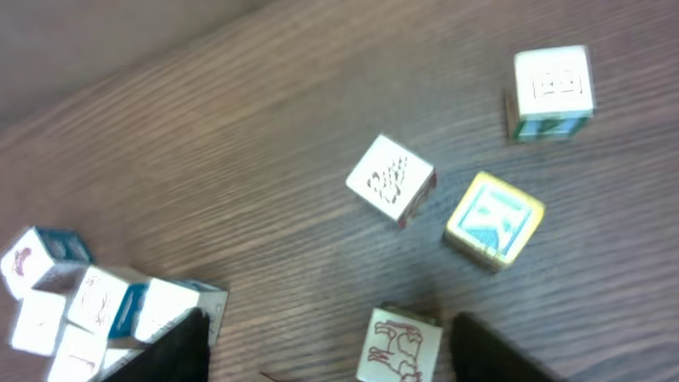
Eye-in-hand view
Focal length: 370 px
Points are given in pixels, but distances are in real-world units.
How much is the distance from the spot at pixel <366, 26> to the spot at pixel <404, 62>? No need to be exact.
~4 centimeters
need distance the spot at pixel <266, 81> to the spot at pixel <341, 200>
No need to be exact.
~10 centimeters
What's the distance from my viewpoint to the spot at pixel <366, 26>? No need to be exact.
~22 centimeters
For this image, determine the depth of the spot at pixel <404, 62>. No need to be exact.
~21 centimeters
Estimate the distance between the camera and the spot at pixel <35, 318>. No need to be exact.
~20 centimeters
